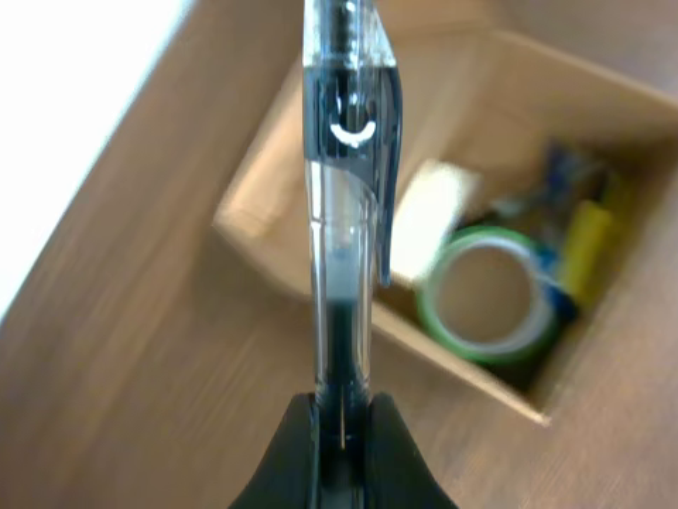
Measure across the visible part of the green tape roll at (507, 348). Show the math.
Physical size ~ 9.3 cm
Edge pixels: (461, 232), (503, 364)
Apparent size = sqrt((503 - 461)**2 + (364 - 232)**2) = 139 px
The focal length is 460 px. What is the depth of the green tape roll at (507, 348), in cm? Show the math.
Depth = focal length * physical size / apparent size = 460 * 9.3 / 139 = 30.8 cm
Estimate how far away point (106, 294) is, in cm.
42.5
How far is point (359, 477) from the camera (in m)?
0.082
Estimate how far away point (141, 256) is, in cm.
42.1
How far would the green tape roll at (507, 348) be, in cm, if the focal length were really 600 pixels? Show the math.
Depth = focal length * physical size / apparent size = 600 * 9.3 / 139 = 40.1 cm
